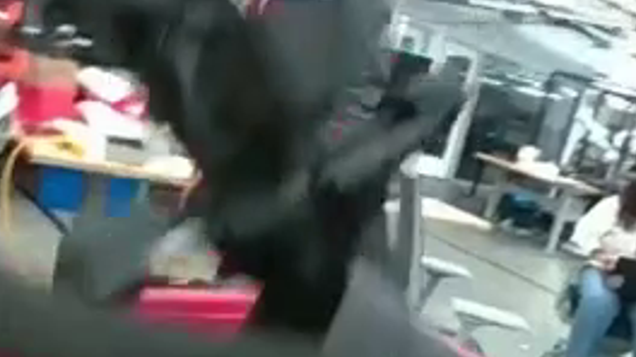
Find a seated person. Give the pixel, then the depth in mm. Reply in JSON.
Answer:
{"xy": [593, 312], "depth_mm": 3240}

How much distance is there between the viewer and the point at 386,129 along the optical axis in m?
0.314

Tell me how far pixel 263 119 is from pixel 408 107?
6.3 cm

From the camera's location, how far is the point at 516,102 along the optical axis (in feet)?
18.507

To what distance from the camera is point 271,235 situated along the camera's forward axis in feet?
0.939

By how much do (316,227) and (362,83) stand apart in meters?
0.055

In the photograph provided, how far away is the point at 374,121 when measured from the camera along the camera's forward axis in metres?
0.311

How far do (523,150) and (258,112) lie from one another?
5.511 meters

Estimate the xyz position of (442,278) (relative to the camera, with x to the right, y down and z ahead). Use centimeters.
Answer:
(41.9, 33.4, 256.8)

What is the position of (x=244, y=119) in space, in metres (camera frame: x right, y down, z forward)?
(-0.026, -0.021, 0.298)

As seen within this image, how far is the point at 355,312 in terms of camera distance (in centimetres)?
28.6

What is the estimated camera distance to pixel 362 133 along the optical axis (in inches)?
12.07

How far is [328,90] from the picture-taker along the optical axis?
27.9 cm

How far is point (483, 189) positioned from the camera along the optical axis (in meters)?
5.678

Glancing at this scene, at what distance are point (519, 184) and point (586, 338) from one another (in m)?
2.419
